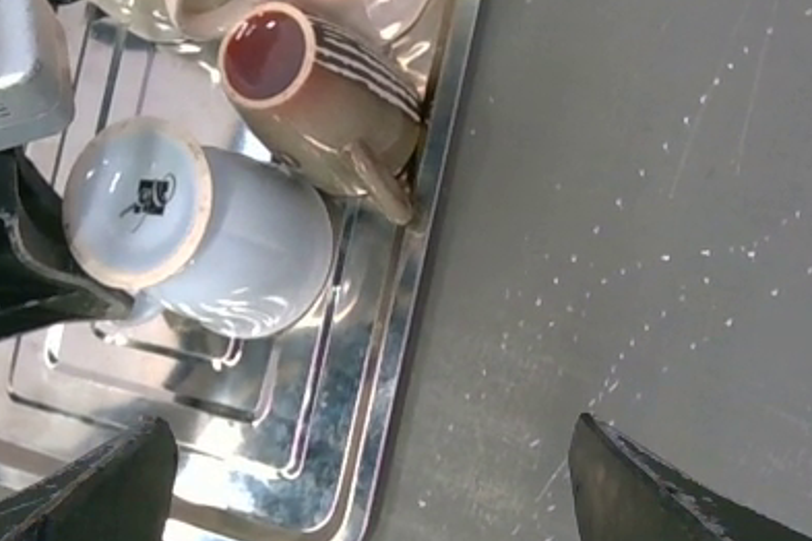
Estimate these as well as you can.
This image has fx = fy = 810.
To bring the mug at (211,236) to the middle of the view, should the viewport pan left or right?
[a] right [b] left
[b]
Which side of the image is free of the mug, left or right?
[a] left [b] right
[b]
